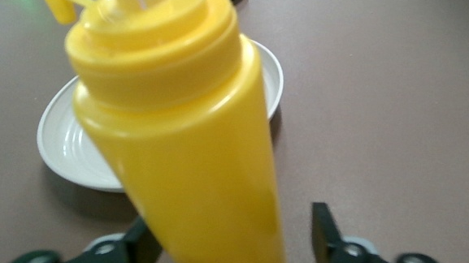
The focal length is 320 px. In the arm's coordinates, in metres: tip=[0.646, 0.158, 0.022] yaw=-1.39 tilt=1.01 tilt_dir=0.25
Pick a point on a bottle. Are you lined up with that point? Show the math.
Bottle: pixel (180, 123)
Going straight down, the gripper lands at: (248, 239)
Offset right in the picture ≈ 0.006 m, after correcting for the viewing angle (in raw pixels, the point is left of the landing spot)
Offset up in the picture ≈ -0.044 m, after correcting for the viewing angle (in raw pixels, the point is above the landing spot)
Picture right, in the arm's axes = (cos(yaw), sin(yaw)) = (cos(-1.39), sin(-1.39)) = (0.180, -0.984)
Picture up, in the arm's axes = (-sin(yaw), cos(yaw)) = (0.984, 0.180)
Move = offset right * picture right + offset up * picture up = 0.006 * (0.180, -0.984) + (-0.044) * (0.984, 0.180) = (-0.042, -0.014) m
Goal = tip + move = (0.646, 0.158) + (-0.042, -0.014) = (0.604, 0.144) m
Distance to move = sqrt((-0.042)^2 + (-0.014)^2) = 0.044 m
Lined up (within 0.02 m)? 0.044 >= 0.02, so no
